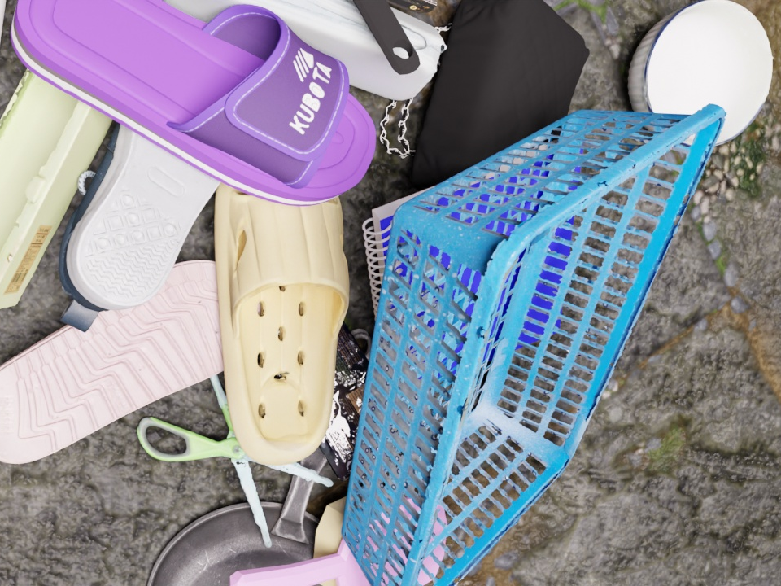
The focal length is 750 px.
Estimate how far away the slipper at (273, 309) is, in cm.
57.3
